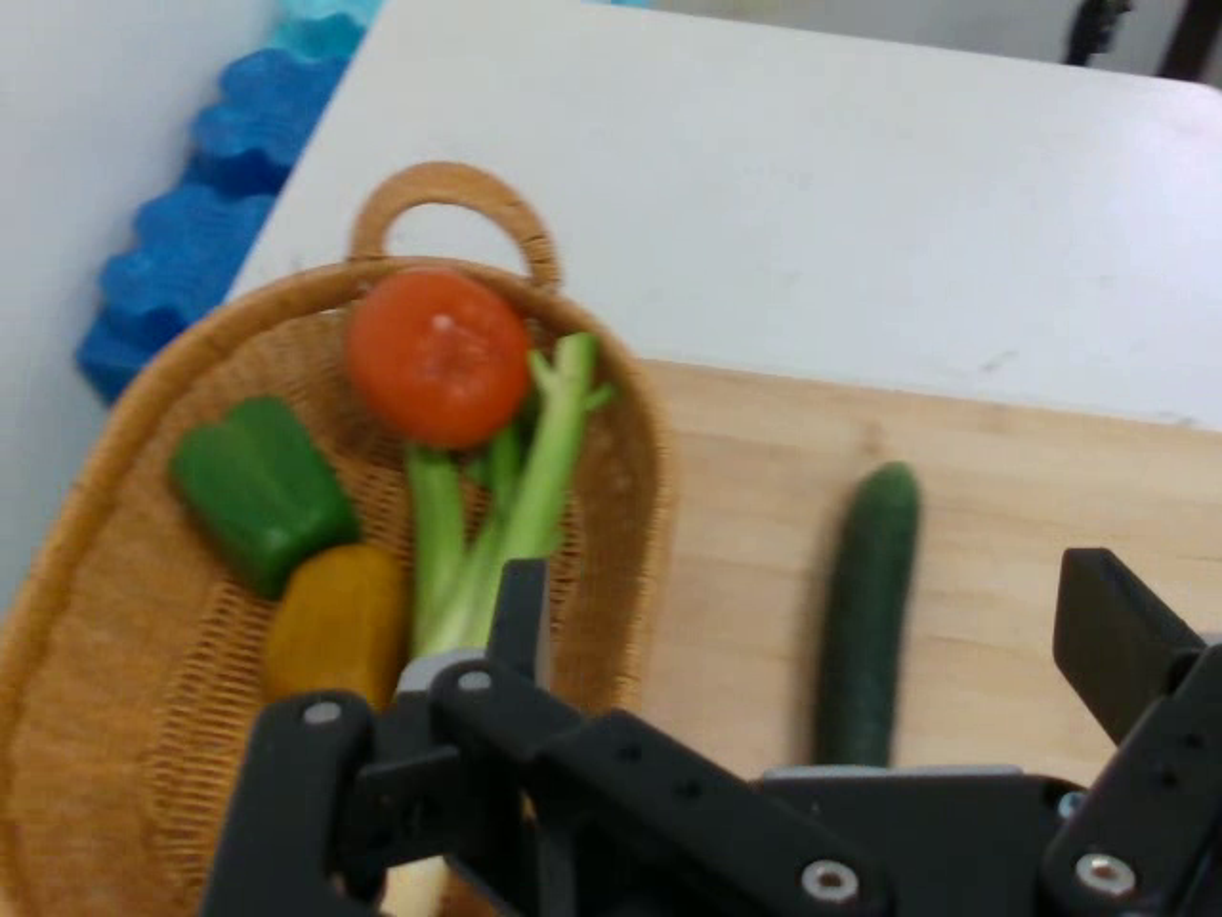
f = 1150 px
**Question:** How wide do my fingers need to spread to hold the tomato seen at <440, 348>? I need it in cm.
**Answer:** 9 cm

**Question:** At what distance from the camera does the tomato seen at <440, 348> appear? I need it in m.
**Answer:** 0.53 m

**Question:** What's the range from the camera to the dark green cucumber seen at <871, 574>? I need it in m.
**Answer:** 0.53 m

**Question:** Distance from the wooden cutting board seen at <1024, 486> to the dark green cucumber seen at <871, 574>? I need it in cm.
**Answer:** 12 cm

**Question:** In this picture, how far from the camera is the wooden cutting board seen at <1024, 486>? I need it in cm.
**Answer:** 60 cm

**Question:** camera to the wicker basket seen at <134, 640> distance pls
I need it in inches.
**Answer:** 21 in

